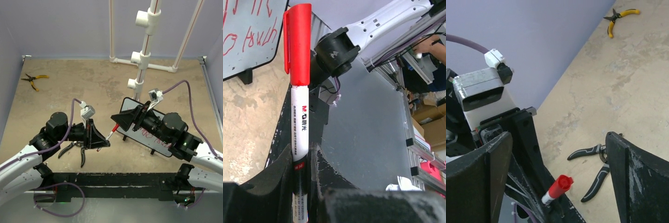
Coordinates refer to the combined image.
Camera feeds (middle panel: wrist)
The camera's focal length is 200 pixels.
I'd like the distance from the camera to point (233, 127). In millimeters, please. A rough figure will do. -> approximately 327 mm
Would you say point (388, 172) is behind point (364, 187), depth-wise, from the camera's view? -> yep
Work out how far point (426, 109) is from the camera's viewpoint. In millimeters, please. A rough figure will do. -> approximately 2567 mm
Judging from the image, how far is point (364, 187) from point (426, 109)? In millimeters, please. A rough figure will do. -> approximately 2329 mm
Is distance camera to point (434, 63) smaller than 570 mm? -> nope
